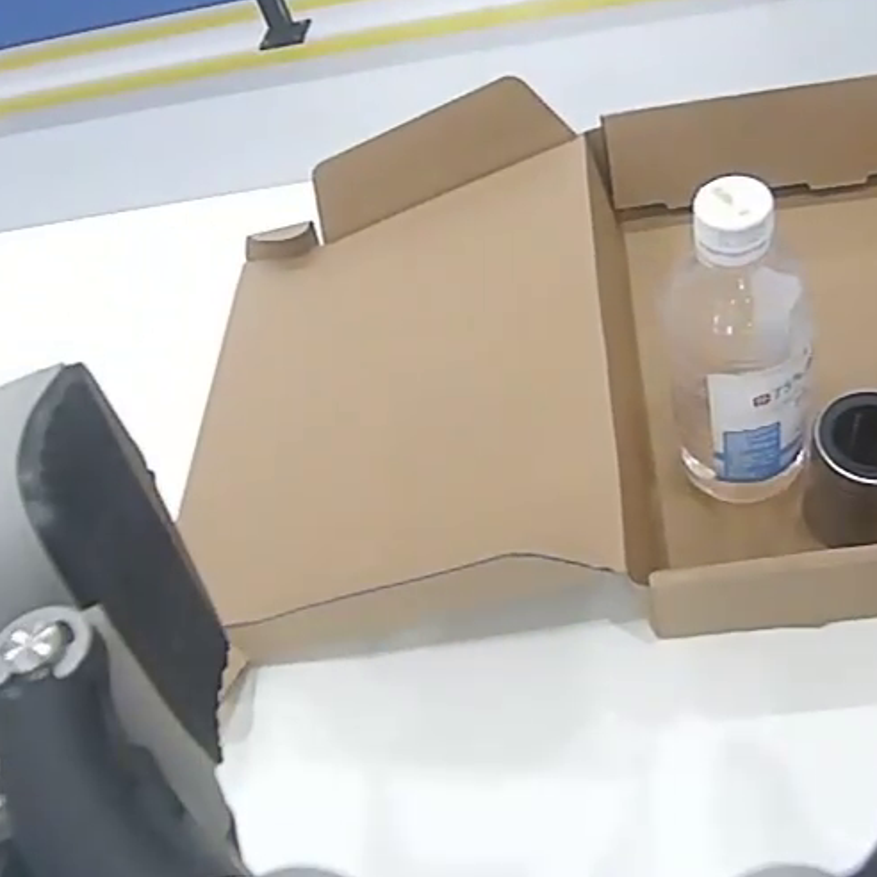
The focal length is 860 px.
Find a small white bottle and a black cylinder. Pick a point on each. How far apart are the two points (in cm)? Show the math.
Small white bottle: pixel (738, 323), depth ≈ 34.1 cm
Black cylinder: pixel (872, 441), depth ≈ 38.6 cm
Difference across the image ≈ 8.7 cm
Depth difference = 38.6 − 34.1 = 4.5 cm
Distance = √(difference across the image² + depth difference²) = √(8.7² + 4.5²) = 9.8 cm
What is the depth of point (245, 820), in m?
0.394
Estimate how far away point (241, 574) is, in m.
0.455
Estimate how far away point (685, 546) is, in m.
0.436
